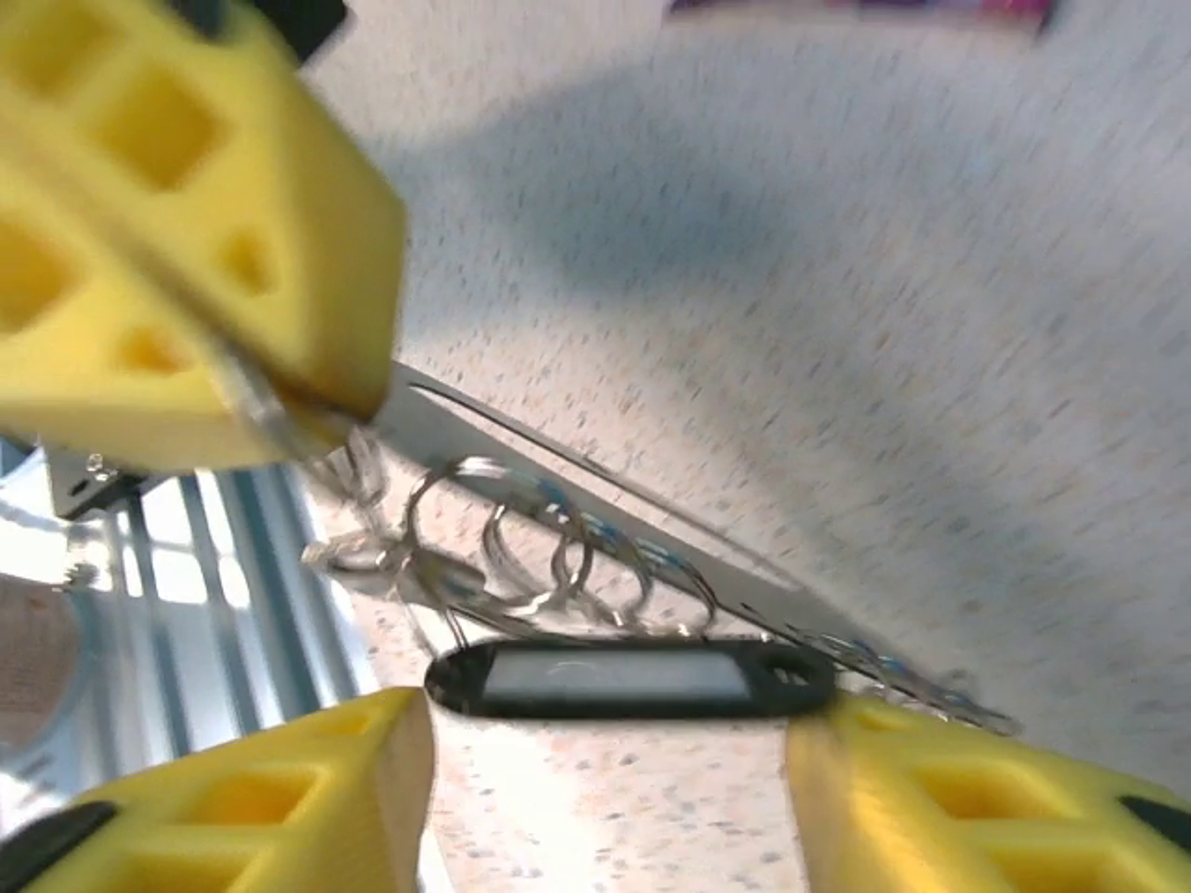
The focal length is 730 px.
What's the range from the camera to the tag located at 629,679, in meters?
0.077 m

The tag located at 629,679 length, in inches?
1.8 in

